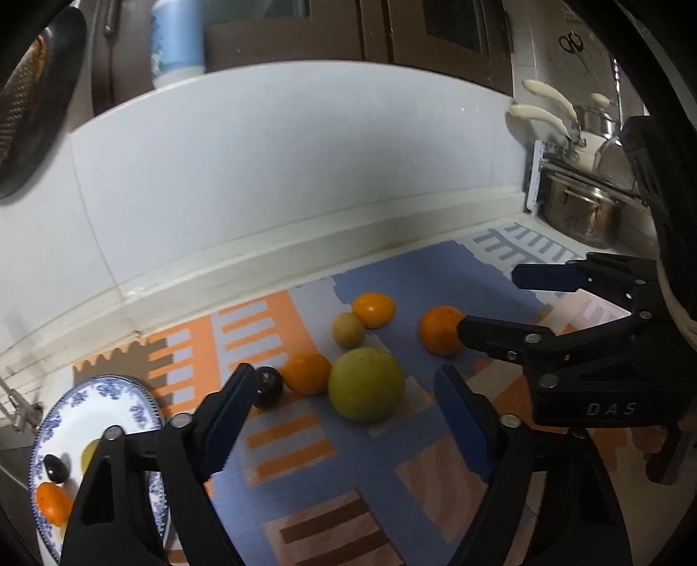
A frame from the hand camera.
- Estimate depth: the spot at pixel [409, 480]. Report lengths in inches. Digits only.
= 5.0
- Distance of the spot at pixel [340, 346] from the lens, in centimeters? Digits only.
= 22.2
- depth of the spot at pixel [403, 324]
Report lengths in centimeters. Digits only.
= 23.8
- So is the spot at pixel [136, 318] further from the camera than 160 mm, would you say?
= yes
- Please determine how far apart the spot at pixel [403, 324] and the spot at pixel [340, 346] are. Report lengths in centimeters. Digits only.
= 6.2
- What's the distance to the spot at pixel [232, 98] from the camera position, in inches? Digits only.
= 7.5
